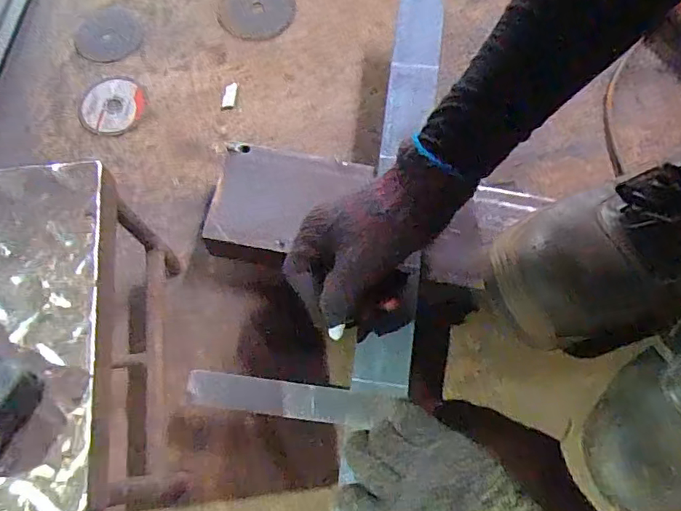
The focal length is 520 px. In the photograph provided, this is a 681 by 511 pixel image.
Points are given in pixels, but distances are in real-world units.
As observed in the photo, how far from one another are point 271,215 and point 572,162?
1.058ft

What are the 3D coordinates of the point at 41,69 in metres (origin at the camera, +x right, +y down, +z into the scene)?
(-0.342, -0.212, 0.597)

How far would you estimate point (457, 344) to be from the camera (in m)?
0.481

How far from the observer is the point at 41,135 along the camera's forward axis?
0.569 metres

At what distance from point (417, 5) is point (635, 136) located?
0.884ft

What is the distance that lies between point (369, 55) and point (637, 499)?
1.656 ft

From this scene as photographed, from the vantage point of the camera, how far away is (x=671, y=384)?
0.399 m

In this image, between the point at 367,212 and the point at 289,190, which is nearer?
the point at 367,212

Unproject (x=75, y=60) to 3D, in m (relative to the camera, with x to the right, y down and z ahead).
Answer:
(-0.306, -0.225, 0.604)

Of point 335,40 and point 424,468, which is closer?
point 424,468

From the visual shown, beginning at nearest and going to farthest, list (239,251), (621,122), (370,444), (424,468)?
1. (424,468)
2. (370,444)
3. (239,251)
4. (621,122)

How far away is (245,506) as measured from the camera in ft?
1.433

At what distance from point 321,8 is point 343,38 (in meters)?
0.051

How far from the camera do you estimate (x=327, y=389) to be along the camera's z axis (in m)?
0.417

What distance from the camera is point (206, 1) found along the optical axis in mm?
634

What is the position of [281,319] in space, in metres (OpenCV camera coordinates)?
(-0.055, 0.060, 0.490)

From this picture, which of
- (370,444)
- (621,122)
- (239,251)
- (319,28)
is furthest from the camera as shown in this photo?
(319,28)

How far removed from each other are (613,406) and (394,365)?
17.4 centimetres

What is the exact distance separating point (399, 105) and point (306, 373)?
26.4 centimetres

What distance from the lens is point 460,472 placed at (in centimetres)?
31.8

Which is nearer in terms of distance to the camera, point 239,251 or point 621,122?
point 239,251

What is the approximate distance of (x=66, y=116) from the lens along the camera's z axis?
1.896 feet

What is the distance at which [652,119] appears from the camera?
0.560 metres
